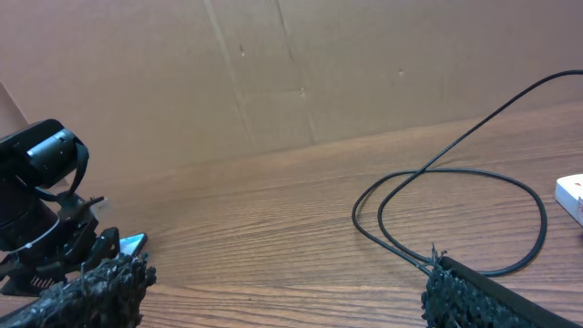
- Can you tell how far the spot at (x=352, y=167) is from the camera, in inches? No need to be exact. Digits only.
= 20
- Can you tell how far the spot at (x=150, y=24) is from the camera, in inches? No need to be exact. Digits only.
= 24
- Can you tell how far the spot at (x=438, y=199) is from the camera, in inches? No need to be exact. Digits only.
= 15
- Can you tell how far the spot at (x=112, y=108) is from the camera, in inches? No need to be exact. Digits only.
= 28
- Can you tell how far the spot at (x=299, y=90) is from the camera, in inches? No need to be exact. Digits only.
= 23
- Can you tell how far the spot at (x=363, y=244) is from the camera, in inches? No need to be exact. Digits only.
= 14
